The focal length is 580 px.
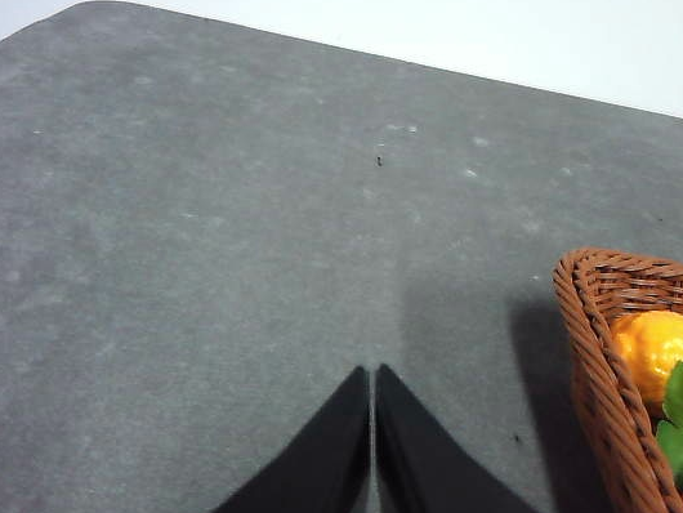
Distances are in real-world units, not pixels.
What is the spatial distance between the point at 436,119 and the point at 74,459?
45.3cm

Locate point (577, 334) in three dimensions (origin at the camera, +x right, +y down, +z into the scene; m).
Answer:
(0.098, 0.032, 0.239)

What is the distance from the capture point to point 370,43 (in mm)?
715

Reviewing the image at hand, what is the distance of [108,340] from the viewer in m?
0.282

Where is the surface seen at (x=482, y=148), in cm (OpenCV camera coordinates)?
(13.3, -10.1, 54.1)

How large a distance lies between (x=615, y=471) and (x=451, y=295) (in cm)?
16.1

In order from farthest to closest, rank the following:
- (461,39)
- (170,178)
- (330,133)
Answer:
(461,39) → (330,133) → (170,178)

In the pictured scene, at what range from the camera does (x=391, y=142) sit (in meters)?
0.516

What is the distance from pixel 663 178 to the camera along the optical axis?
1.826ft

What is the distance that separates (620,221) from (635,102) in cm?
34.7

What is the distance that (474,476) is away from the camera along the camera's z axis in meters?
0.082

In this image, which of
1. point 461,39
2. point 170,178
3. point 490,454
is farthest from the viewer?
point 461,39

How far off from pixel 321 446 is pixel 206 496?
0.156 meters

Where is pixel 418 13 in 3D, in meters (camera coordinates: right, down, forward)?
(0.092, -0.291, 0.690)

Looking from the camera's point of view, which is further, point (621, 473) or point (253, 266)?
point (253, 266)

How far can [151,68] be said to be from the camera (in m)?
0.551

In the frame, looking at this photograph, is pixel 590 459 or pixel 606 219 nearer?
pixel 590 459

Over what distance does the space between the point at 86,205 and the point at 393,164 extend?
23.4 centimetres

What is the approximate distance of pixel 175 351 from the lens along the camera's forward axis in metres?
0.283

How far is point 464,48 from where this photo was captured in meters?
0.709

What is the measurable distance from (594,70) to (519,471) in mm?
609

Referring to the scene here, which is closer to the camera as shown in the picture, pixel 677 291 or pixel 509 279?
pixel 677 291

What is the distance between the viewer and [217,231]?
14.40 inches
